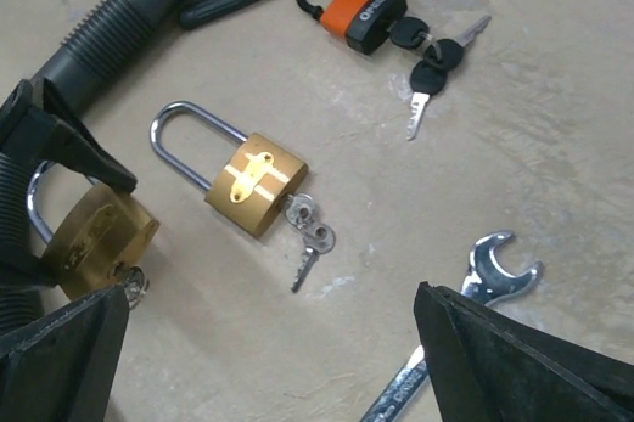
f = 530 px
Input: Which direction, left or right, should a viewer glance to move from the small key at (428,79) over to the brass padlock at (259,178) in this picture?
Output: Left.
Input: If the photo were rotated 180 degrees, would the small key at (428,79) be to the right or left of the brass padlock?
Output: Left.
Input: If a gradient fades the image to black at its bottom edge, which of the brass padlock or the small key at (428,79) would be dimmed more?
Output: The brass padlock.
